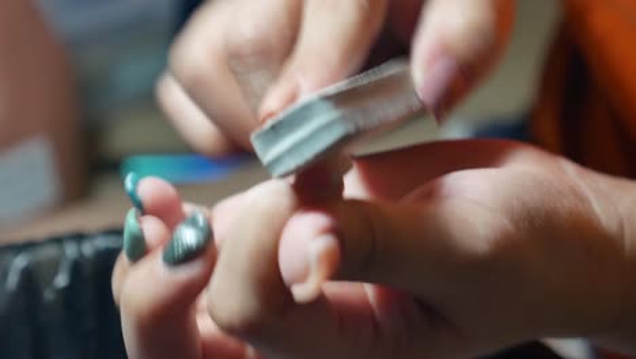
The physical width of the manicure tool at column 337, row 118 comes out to 21 millimetres.
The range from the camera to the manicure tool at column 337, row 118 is 381 millimetres.
